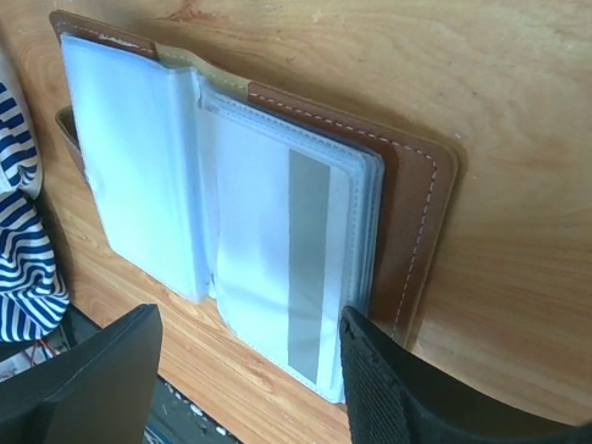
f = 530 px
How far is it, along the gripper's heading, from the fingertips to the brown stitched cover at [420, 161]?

0.8 cm forward.

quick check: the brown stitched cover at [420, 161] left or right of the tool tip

Right, judging by the image.

